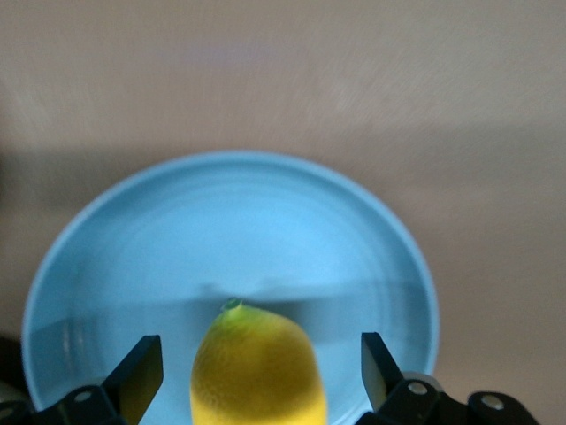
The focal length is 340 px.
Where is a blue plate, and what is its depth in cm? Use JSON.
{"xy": [265, 230], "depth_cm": 17.9}
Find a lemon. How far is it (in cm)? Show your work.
Position in the image: (254, 368)
Edge pixels: (194, 363), (316, 363)
Size in pixels = 316 - 194 = 122 px
Actual size ≈ 5.4 cm
Distance from the camera = focal length * actual size / size in pixels = 340 * 5.4 / 122 = 15.0 cm
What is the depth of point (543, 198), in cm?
20.2
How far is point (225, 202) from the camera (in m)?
0.17
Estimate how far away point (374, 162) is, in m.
0.19
